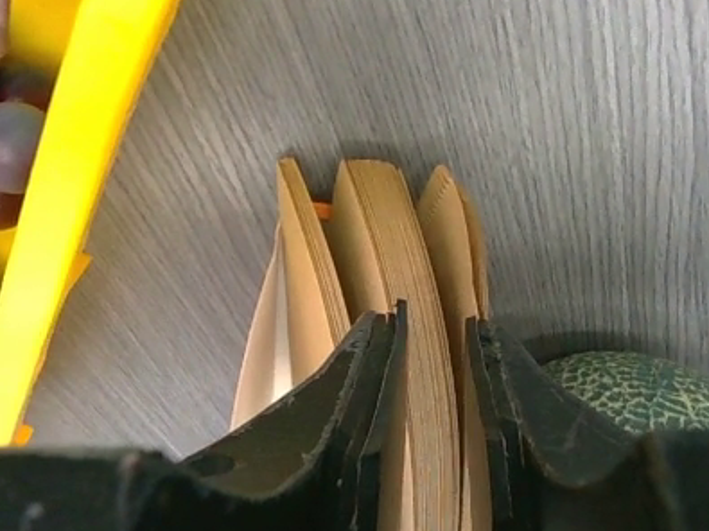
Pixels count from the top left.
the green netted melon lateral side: Right
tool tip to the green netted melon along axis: 12 mm
